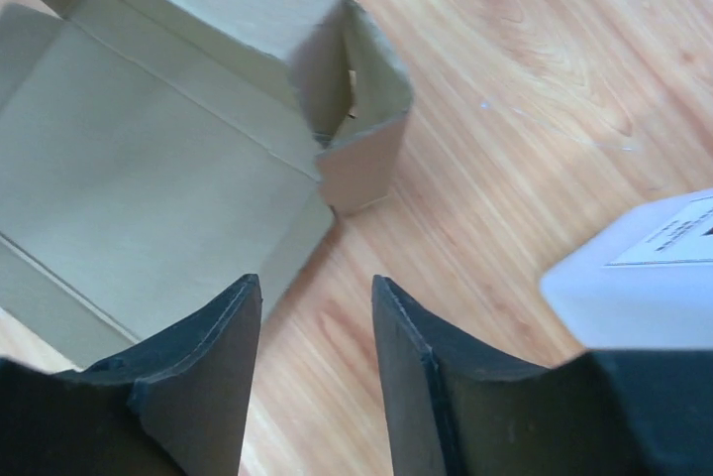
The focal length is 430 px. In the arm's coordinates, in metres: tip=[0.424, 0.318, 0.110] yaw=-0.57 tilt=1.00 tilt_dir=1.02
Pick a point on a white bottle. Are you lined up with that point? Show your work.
White bottle: pixel (645, 292)
Spot straight below the gripper: (314, 287)
Error right in the image ~ 0.120 m
Error up in the image ~ -0.002 m
Image right, in the arm's axes = (cos(yaw), sin(yaw)) = (cos(-0.57), sin(-0.57)) = (0.842, -0.540)
Image up, in the arm's axes = (-sin(yaw), cos(yaw)) = (0.540, 0.842)
Move = error right * image right + error up * image up = 0.120 * (0.842, -0.540) + (-0.002) * (0.540, 0.842) = (0.100, -0.066) m
Target = tip + move = (0.424, 0.318) + (0.100, -0.066) = (0.524, 0.252) m
Distance to move = sqrt(0.100**2 + (-0.066)**2) = 0.120 m
Lined up (within 0.02 m)? 0.120 >= 0.02, so no
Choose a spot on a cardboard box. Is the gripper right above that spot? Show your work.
Cardboard box: pixel (140, 148)
Spot straight below the gripper: (314, 287)
Error right in the image ~ -0.104 m
Error up in the image ~ 0.083 m
Image right, in the arm's axes = (cos(yaw), sin(yaw)) = (cos(-0.57), sin(-0.57)) = (0.842, -0.540)
Image up, in the arm's axes = (-sin(yaw), cos(yaw)) = (0.540, 0.842)
Move = error right * image right + error up * image up = -0.104 * (0.842, -0.540) + 0.083 * (0.540, 0.842) = (-0.043, 0.126) m
Target = tip + move = (0.424, 0.318) + (-0.043, 0.126) = (0.381, 0.444) m
Distance to move = sqrt((-0.043)**2 + 0.126**2) = 0.133 m
Lined up (within 0.02 m)? 0.133 >= 0.02, so no
